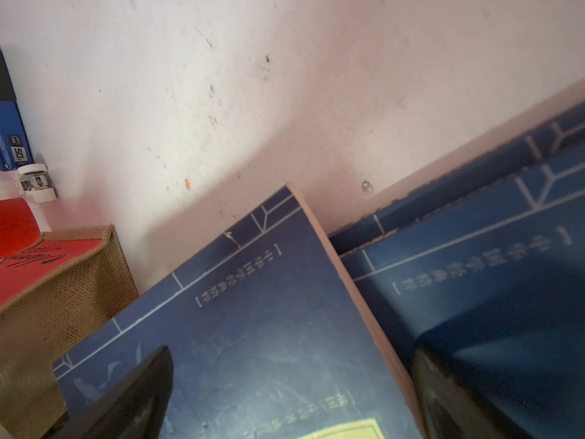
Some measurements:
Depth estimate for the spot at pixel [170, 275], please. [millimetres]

129

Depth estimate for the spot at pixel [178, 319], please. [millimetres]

129

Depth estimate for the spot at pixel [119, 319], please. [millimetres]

146

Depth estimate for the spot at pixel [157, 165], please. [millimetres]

191

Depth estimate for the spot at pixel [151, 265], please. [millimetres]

247

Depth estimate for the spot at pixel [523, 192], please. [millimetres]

66

